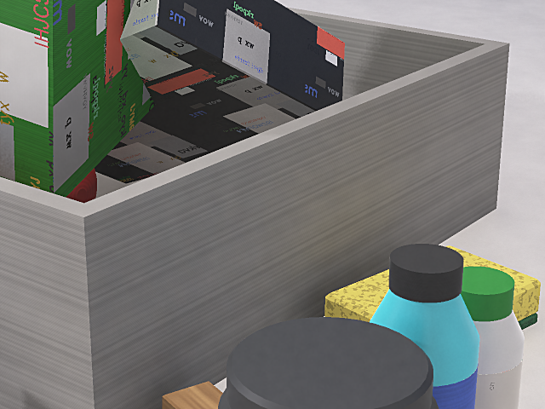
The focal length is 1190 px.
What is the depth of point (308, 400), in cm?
41.5
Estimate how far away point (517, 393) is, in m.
0.54
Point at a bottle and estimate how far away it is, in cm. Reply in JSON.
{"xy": [434, 318], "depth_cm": 47.7}
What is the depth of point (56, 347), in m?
0.55
